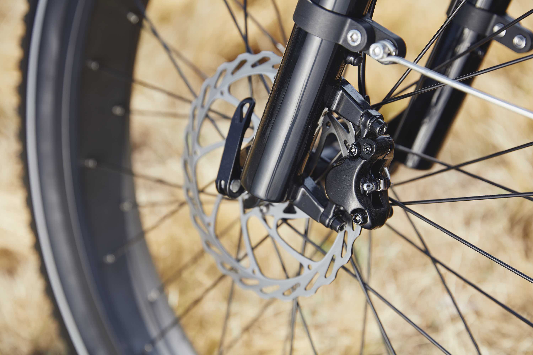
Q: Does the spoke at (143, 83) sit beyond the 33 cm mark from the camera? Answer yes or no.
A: yes
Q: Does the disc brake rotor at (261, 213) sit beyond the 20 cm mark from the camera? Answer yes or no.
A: yes
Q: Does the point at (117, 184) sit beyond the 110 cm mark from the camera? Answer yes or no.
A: no
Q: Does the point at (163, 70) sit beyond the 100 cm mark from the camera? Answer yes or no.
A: no
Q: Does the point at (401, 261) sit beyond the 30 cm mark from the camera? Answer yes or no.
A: yes
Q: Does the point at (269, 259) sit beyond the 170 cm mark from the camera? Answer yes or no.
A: no
